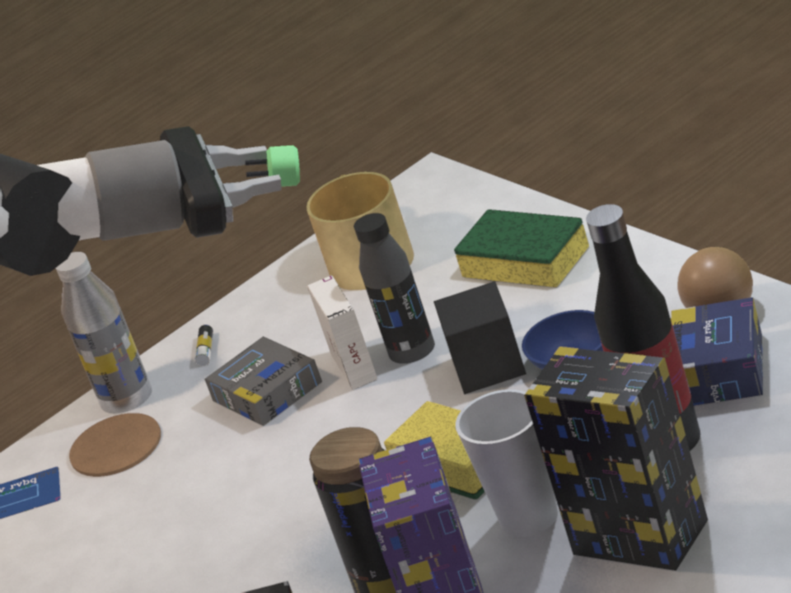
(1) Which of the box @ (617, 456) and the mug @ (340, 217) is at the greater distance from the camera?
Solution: mug
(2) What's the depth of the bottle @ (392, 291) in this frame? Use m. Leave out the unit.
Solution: 2.42
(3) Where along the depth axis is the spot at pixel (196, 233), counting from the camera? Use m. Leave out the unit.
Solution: 2.14
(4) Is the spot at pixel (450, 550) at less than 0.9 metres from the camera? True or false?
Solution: False.
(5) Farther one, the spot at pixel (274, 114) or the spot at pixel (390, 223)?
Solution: spot at pixel (274, 114)
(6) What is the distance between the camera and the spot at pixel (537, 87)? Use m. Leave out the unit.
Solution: 4.15
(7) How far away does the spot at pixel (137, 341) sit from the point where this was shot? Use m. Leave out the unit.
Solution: 3.86
